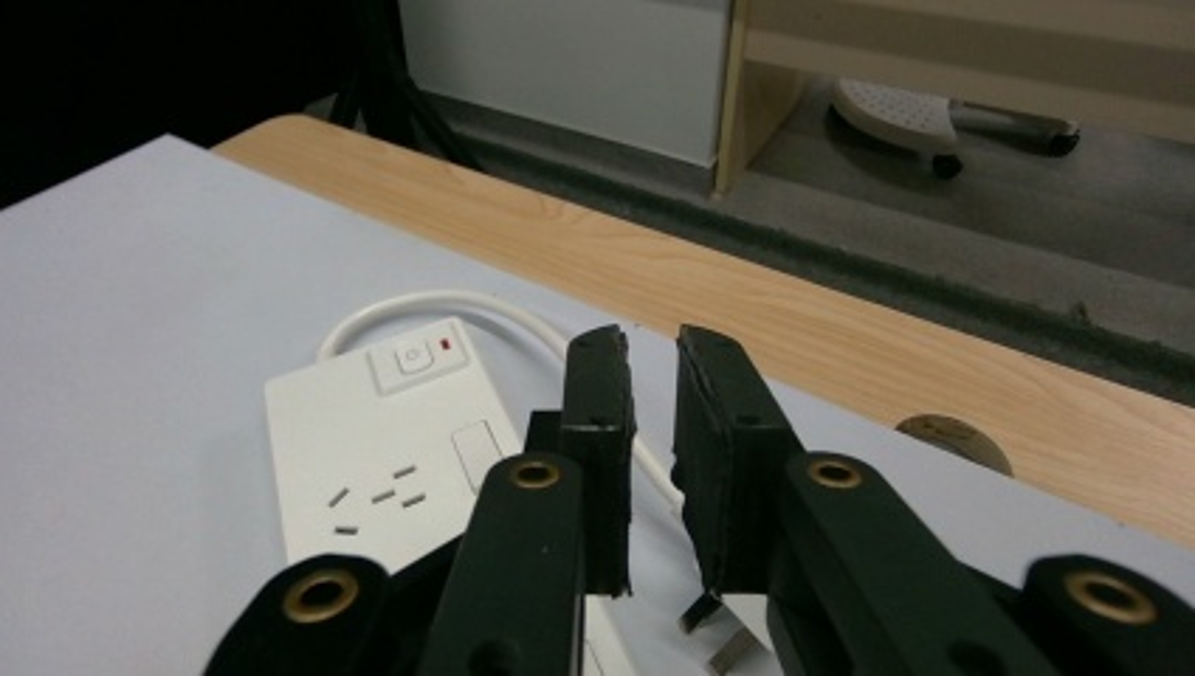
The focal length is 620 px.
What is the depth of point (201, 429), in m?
0.26
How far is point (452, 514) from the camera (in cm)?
20.4
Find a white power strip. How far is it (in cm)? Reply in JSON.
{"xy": [381, 452], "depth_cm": 22.2}
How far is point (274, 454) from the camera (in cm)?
22.4
